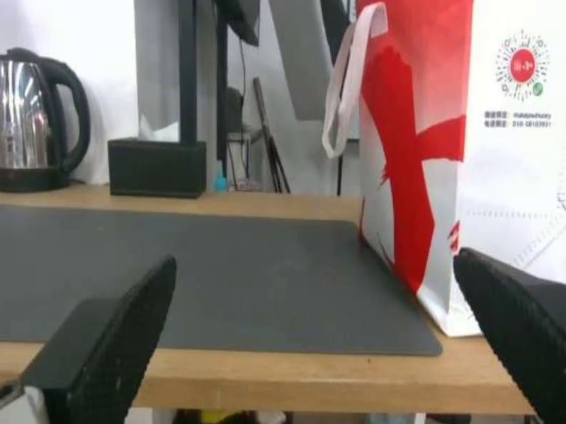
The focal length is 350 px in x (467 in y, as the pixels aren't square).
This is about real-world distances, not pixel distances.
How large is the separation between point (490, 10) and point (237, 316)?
1.001 feet

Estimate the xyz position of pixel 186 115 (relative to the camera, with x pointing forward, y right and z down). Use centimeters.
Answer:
(90.9, -25.1, -18.7)

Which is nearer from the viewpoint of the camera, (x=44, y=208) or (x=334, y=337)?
(x=334, y=337)

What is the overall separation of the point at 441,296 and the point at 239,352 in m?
0.196

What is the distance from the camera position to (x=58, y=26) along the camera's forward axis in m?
0.855

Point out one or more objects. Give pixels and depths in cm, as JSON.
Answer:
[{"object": "dark grey mat", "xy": [229, 275], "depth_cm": 43.2}, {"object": "takeout bag", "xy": [513, 149], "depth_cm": 30.0}]

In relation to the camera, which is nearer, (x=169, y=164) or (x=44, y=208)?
(x=44, y=208)

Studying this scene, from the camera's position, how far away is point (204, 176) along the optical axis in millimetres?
868

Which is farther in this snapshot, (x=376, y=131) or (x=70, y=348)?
(x=376, y=131)

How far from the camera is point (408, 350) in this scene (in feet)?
0.991

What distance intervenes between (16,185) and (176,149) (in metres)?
0.354

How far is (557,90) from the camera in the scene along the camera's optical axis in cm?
29.3

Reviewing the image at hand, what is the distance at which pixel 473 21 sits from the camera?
292 millimetres

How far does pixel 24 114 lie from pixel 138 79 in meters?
0.253

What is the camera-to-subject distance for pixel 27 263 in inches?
17.22

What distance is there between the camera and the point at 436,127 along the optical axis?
0.317 meters

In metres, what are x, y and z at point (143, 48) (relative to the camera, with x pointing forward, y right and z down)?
(0.902, -0.360, -0.316)

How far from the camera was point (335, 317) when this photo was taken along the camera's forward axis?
349mm
